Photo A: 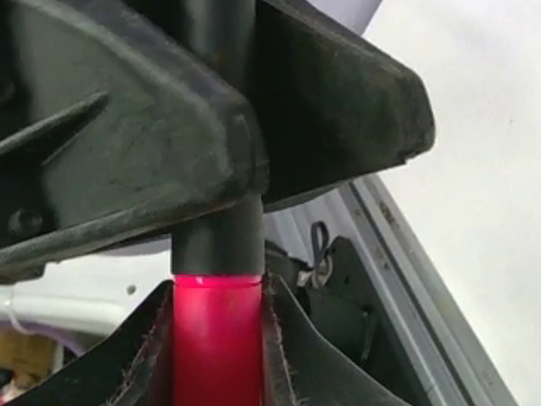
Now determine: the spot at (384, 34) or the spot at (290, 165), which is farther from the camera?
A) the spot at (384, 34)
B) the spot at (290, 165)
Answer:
A)
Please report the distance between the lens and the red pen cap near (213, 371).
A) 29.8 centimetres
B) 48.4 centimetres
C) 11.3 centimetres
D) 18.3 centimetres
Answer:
C)
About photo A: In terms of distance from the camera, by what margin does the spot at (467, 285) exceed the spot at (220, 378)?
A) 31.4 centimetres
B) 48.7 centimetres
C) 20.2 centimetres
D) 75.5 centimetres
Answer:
A)
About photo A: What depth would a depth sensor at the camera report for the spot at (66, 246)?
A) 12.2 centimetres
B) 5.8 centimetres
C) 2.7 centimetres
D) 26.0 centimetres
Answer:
A)
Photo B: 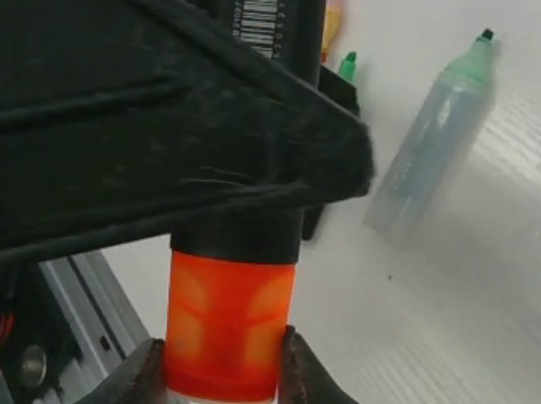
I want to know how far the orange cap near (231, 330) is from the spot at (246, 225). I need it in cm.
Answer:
2.2 centimetres
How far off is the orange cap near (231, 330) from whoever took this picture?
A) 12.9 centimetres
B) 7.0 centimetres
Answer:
A)
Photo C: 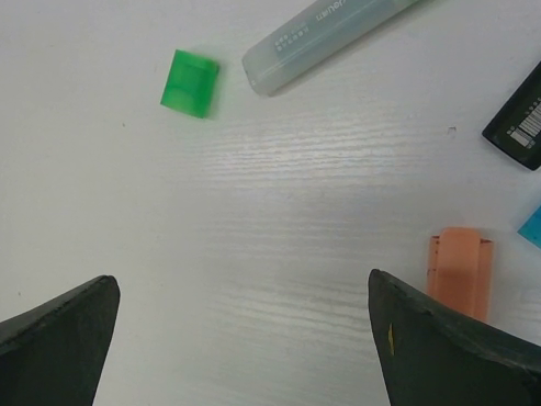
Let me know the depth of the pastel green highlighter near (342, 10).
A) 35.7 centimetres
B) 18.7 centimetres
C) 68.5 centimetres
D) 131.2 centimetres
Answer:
B)
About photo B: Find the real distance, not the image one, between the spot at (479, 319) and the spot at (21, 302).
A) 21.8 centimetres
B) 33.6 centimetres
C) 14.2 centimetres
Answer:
B)
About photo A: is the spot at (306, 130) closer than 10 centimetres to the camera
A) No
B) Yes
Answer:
A)
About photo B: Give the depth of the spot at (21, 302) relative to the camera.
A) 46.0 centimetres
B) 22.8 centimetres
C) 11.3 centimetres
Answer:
A)
